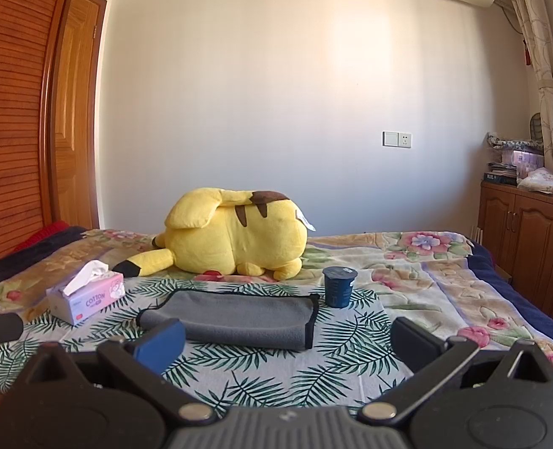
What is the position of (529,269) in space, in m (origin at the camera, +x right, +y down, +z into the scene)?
(1.170, 0.188, 1.087)

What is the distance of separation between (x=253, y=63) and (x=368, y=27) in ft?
2.329

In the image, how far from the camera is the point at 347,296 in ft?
1.841

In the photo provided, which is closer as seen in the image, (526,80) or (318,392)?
(318,392)

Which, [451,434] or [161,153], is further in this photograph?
[161,153]

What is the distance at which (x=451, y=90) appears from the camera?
1519mm

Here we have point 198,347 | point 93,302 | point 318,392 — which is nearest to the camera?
point 318,392

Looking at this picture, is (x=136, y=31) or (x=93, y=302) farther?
(x=136, y=31)

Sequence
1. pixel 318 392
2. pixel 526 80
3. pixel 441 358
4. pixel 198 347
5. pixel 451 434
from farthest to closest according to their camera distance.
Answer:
pixel 526 80, pixel 198 347, pixel 318 392, pixel 441 358, pixel 451 434

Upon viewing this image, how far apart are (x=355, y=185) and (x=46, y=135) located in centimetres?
150.9

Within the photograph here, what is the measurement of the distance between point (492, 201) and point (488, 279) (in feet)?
3.343

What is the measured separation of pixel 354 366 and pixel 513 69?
213.7cm

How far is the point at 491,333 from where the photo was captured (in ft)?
1.494

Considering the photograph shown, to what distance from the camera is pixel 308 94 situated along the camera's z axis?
163.2cm

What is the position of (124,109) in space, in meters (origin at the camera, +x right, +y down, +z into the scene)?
(-0.975, -0.746, 1.743)

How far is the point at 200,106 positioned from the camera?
1.703 m

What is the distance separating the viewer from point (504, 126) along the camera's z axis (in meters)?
1.499

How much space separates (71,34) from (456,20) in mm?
2365

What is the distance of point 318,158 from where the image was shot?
66.80 inches

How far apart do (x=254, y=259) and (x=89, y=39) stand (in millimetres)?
1925

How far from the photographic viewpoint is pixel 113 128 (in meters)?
1.775

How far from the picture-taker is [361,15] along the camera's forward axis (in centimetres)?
149.5

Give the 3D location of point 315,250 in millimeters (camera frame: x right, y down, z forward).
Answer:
(120, 79, 949)
